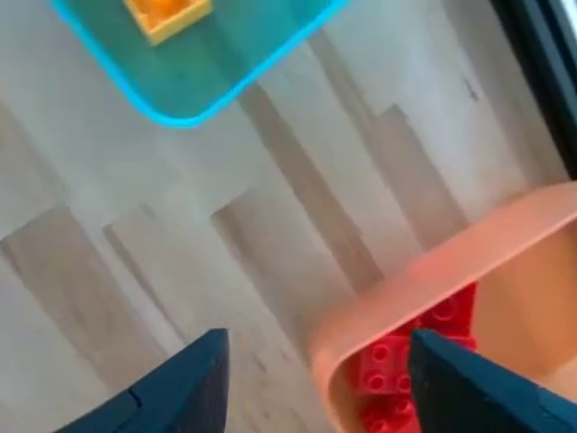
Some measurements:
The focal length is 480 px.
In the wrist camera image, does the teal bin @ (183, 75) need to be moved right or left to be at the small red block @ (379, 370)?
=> right
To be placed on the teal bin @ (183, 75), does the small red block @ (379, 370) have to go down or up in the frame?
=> up
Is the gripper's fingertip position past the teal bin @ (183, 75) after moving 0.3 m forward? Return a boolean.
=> True
